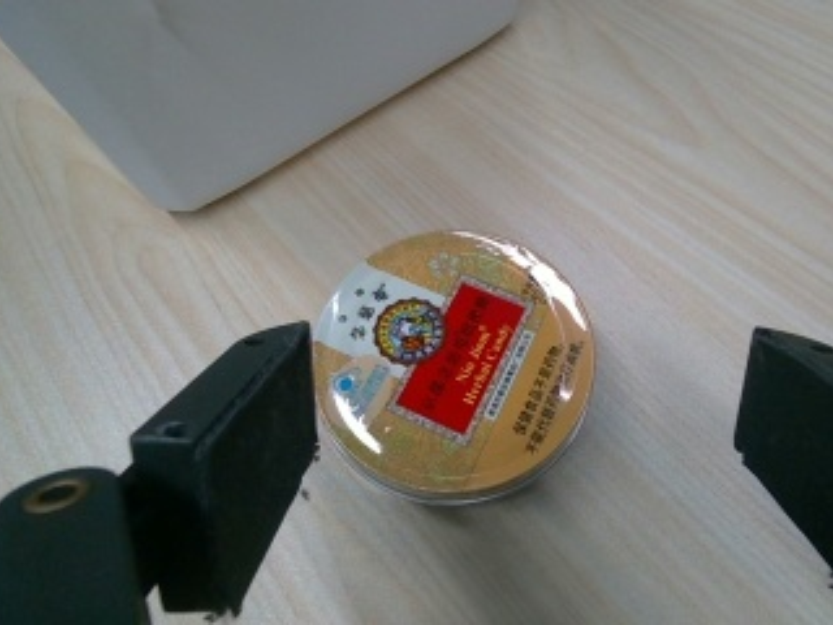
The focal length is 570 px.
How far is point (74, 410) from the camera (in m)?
0.16
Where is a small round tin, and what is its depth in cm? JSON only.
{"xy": [456, 360], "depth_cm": 13.7}
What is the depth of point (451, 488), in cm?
12.4
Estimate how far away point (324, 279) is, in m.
0.18
